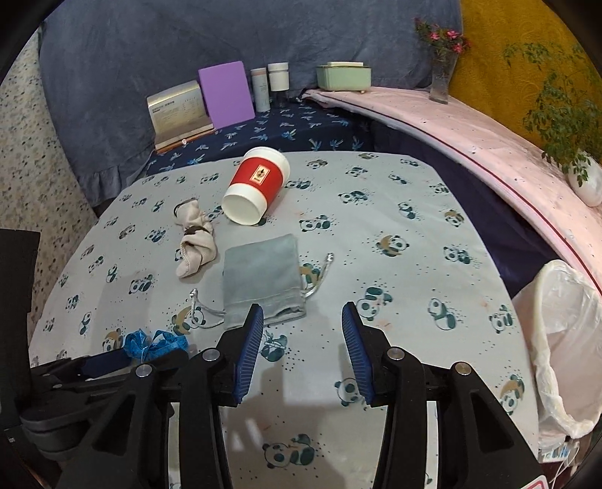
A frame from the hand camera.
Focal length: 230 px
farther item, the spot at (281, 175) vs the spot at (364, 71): The spot at (364, 71)
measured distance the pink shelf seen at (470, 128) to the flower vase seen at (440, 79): 47 centimeters
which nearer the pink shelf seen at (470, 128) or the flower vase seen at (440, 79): The pink shelf
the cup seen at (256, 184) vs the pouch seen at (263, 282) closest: The pouch
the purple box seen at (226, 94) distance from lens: 64 centimeters
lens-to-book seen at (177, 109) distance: 65 centimeters
